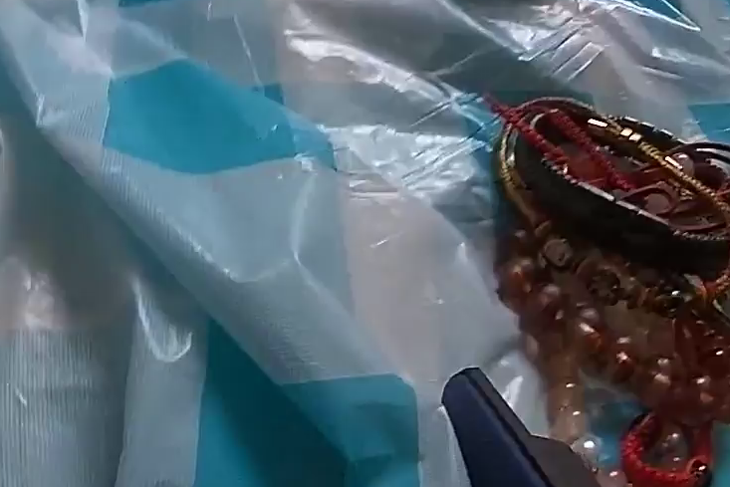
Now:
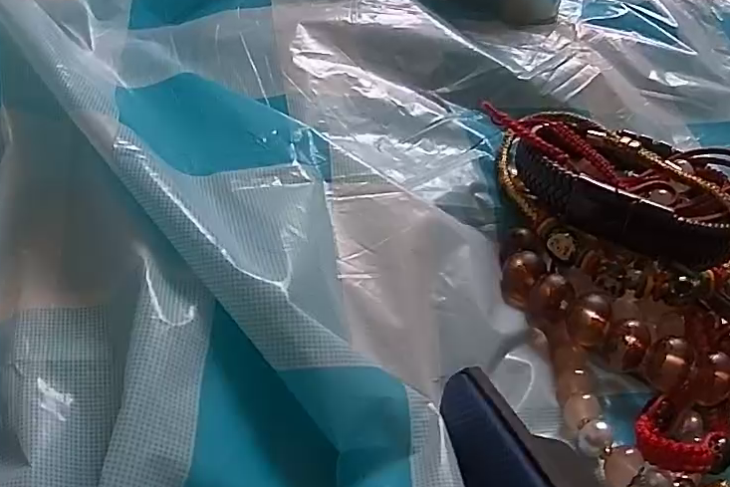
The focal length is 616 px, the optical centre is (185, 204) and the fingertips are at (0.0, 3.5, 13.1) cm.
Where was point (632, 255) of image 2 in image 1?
[627, 262]
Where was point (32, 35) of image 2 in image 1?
[19, 37]
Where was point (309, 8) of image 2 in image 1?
out of view
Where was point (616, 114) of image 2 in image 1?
[618, 96]
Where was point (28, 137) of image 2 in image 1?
[19, 146]
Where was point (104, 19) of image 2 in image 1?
out of view
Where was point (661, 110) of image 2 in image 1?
[663, 90]
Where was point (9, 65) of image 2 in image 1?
out of view
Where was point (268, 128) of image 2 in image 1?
[263, 121]
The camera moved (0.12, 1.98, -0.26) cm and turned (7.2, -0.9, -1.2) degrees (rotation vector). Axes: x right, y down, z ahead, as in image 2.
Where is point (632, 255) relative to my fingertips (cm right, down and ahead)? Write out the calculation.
Same point in image 1: (627, 262)
Lens distortion: noticeable, but triangulation still works here
Without the rotation = (627, 262) rotated by (-7.2, 0.9, 1.2) degrees = (649, 352)
Shift in y = 352 − 255 = 97 px
Pixels from centre = 352 − 204 = 148 px
Depth = (focal length × move down − pixels from centre × move ahead) / shift = (616 × 1.98 − 148 × (-0.26)) / 97 = (1219.68 − (-38.48)) / 97 = 1258.16 / 97 = 13.0 cm
Right of the camera ≈ 11.7 cm
Down from the camera ≈ 1.3 cm
Offset = (right, down, depth) − fingertips = (11.7, 1.3, 13.0) − (0.0, 3.5, 13.1) = (11.7, -2.2, -0.1) cm
Would the fingertips close on that exact spot? no
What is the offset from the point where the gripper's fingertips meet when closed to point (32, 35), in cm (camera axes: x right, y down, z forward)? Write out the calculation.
Same point in image 1: (19, 37)
Lens distortion: small
Without the rotation = (19, 37) rotated by (-7.2, 0.9, 1.2) degrees = (36, 115)
Shift in y = 115 − 35 = 80 px
Pixels from centre = 115 − 204 = -89 px
Depth = (focal length × move down − pixels from centre × move ahead) / shift = (616 × 1.98 − (-89) × (-0.26)) / 80 = (1219.68 − 23.14) / 80 = 1196.54 / 80 = 15.0 cm
Right of the camera ≈ -3.9 cm
Down from the camera ≈ -4.3 cm
Offset = (right, down, depth) − fingertips = (-3.9, -4.3, 15.0) − (0.0, 3.5, 13.1) = (-3.9, -7.8, 1.9) cm
Would the fingertips close on that exact spot? no
